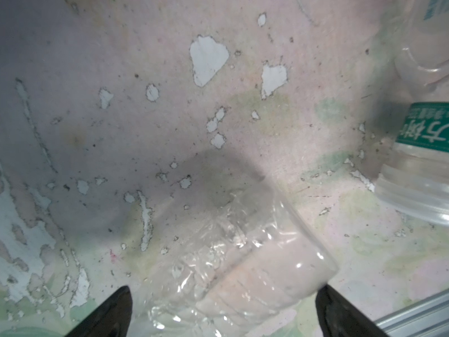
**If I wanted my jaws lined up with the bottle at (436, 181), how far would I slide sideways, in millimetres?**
95 millimetres to the right

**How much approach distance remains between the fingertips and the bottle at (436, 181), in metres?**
Approx. 0.013 metres

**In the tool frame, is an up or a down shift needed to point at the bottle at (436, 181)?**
Up

